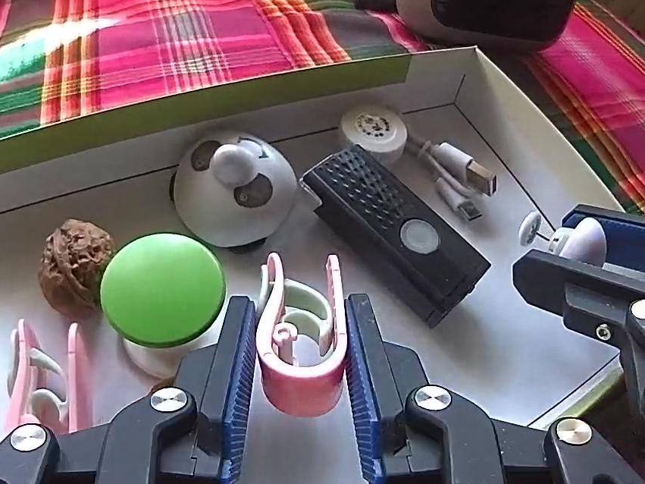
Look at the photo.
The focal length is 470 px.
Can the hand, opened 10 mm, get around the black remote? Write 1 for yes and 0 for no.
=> 0
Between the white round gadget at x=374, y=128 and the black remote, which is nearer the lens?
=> the black remote
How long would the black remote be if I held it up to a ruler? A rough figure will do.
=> around 64 mm
